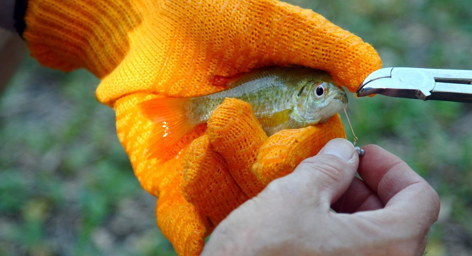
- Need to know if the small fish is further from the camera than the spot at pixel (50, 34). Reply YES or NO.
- NO
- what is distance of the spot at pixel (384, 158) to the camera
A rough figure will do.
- ~311 mm
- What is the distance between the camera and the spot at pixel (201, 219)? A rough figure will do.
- ~319 mm
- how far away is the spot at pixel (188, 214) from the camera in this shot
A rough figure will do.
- ~322 mm
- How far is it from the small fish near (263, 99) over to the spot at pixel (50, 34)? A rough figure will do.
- ~156 mm
